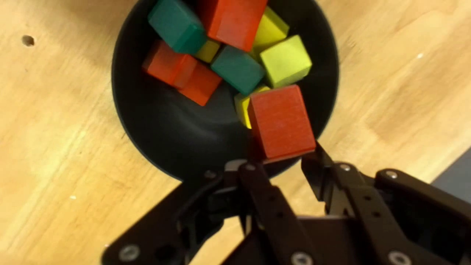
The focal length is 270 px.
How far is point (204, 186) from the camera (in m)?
0.11
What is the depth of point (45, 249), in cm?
31.0
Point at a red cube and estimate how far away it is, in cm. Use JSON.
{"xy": [235, 22], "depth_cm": 19.9}
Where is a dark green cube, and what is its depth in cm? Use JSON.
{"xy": [238, 67], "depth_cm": 22.1}
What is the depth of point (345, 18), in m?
0.26
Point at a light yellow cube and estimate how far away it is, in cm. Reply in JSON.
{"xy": [287, 60], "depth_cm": 21.8}
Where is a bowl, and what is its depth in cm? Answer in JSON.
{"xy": [177, 140], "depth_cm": 25.3}
